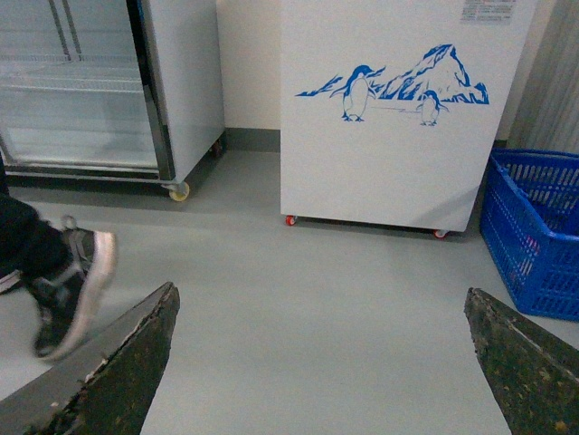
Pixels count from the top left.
- How far apart, point to point, are pixel (541, 358) and pixel (458, 71)? Use mm. Roughly is fine. Just the number.
= 821
- How far apart, point to point, are pixel (508, 272) and pixel (406, 106)? Use mm. Roughly is fine. Just the number.
= 439
- How far apart, point to point, are pixel (528, 302) and pixel (310, 96)? Use mm. Roughly is fine. Just the number.
= 648
- Tell me how far into the scene pixel (310, 96) sits, measured from the camera. Use mm. Roughly is fine. Just the number.
= 838
- Say whether pixel (541, 358) is located less than 200 mm from the camera that shot this.
= yes
- From this vantage point, how far off is pixel (458, 71)? Use mm. Roughly is fine. Just the number.
= 753
- Please tell me the depth of pixel (508, 272) as seen from the camera. Use mm. Roughly is fine. Just the number.
= 808
